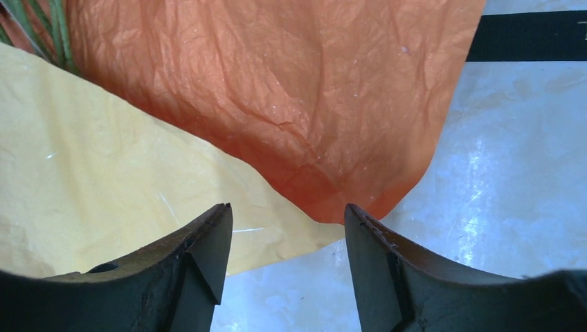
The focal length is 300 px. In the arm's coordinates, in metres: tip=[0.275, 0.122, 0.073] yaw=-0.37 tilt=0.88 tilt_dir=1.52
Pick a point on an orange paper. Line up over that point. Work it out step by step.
Orange paper: pixel (311, 82)
Where the gripper would land: (317, 194)
Error right in the image: about -0.004 m
Error up in the image: about 0.075 m
Image right, in the arm's axes = (cos(yaw), sin(yaw)) = (cos(-0.37), sin(-0.37)) = (0.932, -0.362)
Image up, in the arm's axes = (-sin(yaw), cos(yaw)) = (0.362, 0.932)
Move = error right * image right + error up * image up = -0.004 * (0.932, -0.362) + 0.075 * (0.362, 0.932) = (0.023, 0.071) m
New position = tip + move = (0.275, 0.122) + (0.023, 0.071) = (0.298, 0.193) m
Distance to move = sqrt(0.023^2 + 0.071^2) = 0.075 m
Lined up before the move (within 0.02 m)? 0.075 >= 0.02, so no
